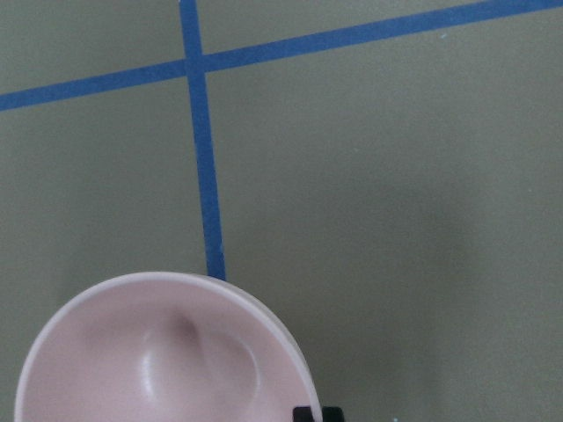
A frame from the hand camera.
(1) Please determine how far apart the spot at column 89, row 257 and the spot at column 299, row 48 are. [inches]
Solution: Around 6.3in.
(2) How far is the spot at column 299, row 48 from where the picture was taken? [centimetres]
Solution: Somewhere near 21.5cm.
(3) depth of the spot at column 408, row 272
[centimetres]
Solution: It's about 20.0cm away.
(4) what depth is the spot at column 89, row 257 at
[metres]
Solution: It's 0.224m away.
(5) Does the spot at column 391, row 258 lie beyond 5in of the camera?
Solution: yep
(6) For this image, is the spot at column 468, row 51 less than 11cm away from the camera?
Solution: nope
